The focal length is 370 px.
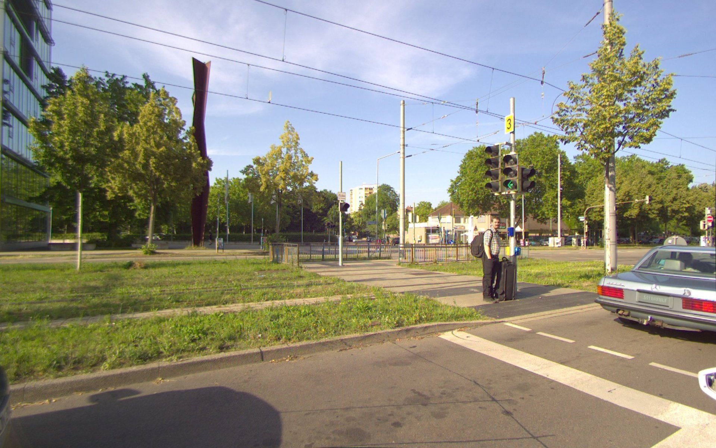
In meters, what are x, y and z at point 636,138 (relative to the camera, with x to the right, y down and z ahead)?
(7.03, -2.15, 9.38)

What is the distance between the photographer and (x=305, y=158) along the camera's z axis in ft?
106

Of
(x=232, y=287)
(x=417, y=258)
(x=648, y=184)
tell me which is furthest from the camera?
(x=648, y=184)

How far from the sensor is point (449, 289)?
8.69 m

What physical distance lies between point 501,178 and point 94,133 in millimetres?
12541

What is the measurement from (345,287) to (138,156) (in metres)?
21.6

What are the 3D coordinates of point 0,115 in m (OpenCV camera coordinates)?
(-32.37, -9.54, 32.96)

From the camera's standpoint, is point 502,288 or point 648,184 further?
point 648,184

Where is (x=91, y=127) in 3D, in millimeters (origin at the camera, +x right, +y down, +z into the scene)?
(-8543, -3035, 11666)

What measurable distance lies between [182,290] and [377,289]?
4460 millimetres

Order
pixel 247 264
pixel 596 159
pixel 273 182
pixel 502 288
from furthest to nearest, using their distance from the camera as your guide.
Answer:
pixel 273 182, pixel 247 264, pixel 596 159, pixel 502 288

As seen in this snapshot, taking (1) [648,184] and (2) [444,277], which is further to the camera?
(1) [648,184]

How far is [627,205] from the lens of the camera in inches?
2048

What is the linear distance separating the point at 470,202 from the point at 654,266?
166ft

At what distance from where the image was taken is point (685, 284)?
4.55m

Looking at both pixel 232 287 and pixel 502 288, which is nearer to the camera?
pixel 502 288

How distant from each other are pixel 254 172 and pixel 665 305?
1172 inches

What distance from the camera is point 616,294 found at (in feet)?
16.8

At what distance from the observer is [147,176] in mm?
27334

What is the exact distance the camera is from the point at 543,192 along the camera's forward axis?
167 ft

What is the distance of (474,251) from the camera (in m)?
7.74

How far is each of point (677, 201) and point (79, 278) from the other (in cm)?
8067

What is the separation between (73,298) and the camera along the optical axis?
23.6 ft
